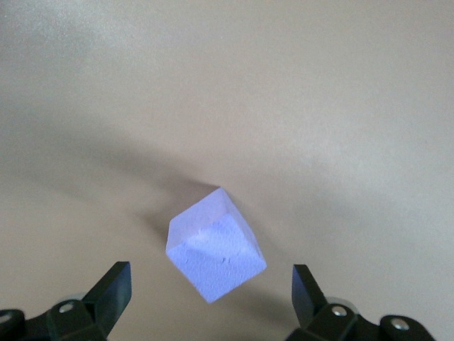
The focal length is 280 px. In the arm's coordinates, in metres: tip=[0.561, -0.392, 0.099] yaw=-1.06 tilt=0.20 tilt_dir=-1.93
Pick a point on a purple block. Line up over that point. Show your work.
Purple block: at (213, 248)
Where the gripper would land: (207, 243)
Error right in the image ≈ 0.005 m
Error up in the image ≈ -0.004 m
Image right, in the arm's axes = (cos(yaw), sin(yaw)) = (cos(-1.06), sin(-1.06)) = (0.489, -0.872)
Image up, in the arm's axes = (-sin(yaw), cos(yaw)) = (0.872, 0.489)
Move = error right · image right + error up · image up = 0.005 · (0.489, -0.872) + (-0.004) · (0.872, 0.489) = (-0.001, -0.006) m
New position = tip + move = (0.561, -0.392) + (-0.001, -0.006) = (0.560, -0.398) m
Distance to move = √((-0.001)² + (-0.006)²) = 0.006 m
Lined up already (within 0.02 m)? 0.006 < 0.02, so yes
